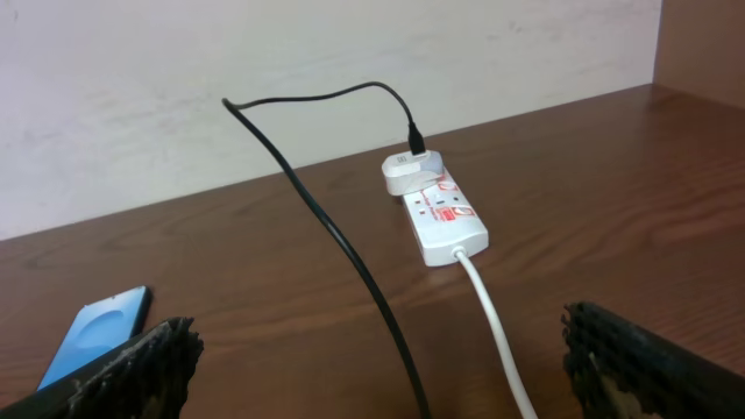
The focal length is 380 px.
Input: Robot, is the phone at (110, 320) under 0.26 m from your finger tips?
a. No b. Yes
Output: a
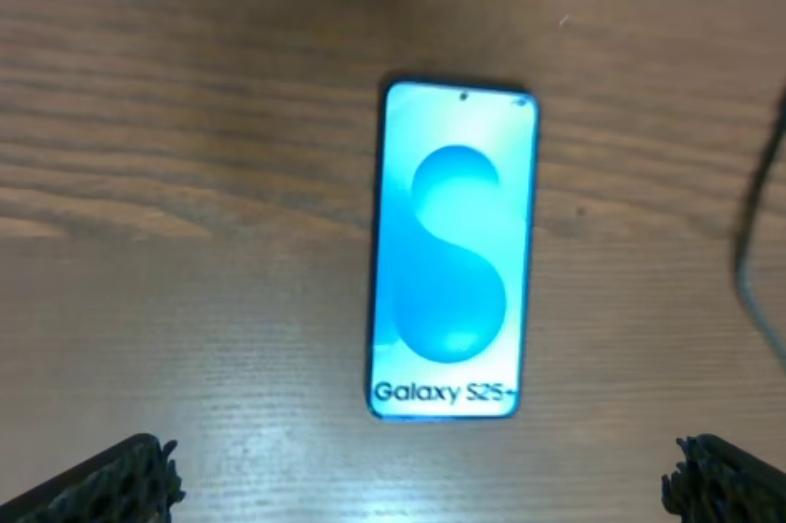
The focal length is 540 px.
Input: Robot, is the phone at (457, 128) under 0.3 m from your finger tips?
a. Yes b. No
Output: a
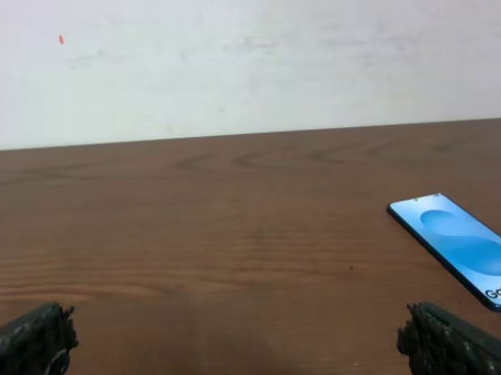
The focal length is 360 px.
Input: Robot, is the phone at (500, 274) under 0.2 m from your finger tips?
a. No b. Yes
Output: a
